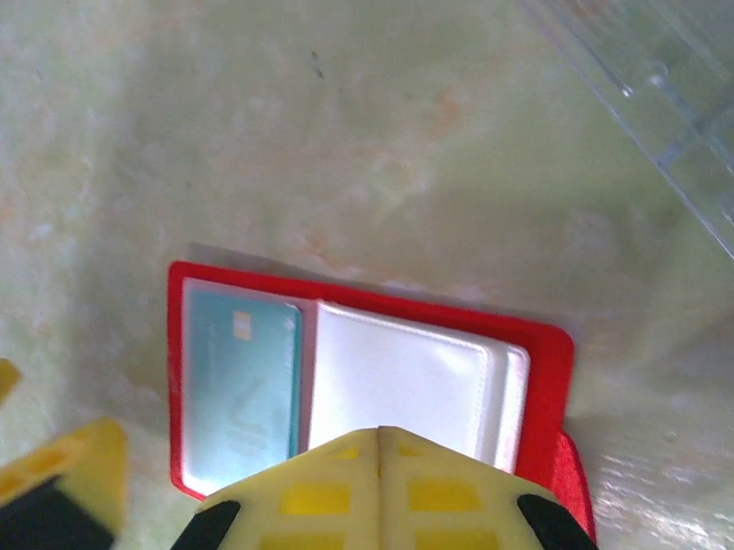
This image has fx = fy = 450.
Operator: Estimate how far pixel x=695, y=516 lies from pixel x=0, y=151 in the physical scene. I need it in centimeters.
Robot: Roughly 38.0 cm.
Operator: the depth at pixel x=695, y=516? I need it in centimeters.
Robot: Roughly 11.4 cm.
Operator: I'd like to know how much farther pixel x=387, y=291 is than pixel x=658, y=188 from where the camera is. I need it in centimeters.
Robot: Roughly 4.1 cm.
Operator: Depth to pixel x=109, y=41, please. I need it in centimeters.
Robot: Roughly 21.3 cm.
